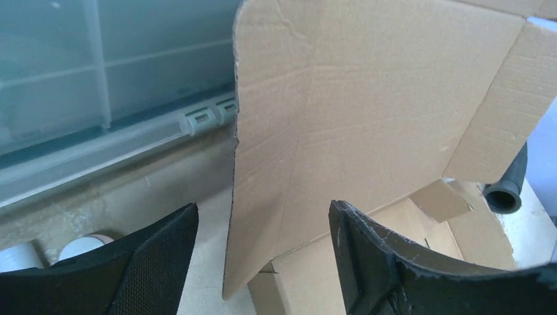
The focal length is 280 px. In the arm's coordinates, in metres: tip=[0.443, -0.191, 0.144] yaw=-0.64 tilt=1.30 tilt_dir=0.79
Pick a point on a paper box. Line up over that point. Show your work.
Paper box: pixel (397, 90)
Where the gripper would land: (264, 207)
Gap right in the picture: about 0.083 m
Gap up in the picture: about 0.086 m
Picture right, in the arm's axes = (cos(yaw), sin(yaw)) = (cos(-0.64), sin(-0.64)) = (0.802, -0.597)
Picture up, in the arm's axes = (-sin(yaw), cos(yaw)) = (0.597, 0.802)
Move = gap right * picture right + gap up * picture up = 0.083 * (0.802, -0.597) + 0.086 * (0.597, 0.802) = (0.118, 0.019) m
Target = tip + move = (0.443, -0.191) + (0.118, 0.019) = (0.561, -0.172) m
Distance to move = sqrt(0.118^2 + 0.019^2) = 0.120 m
Lined up before the move (within 0.02 m)? 0.120 >= 0.02, so no
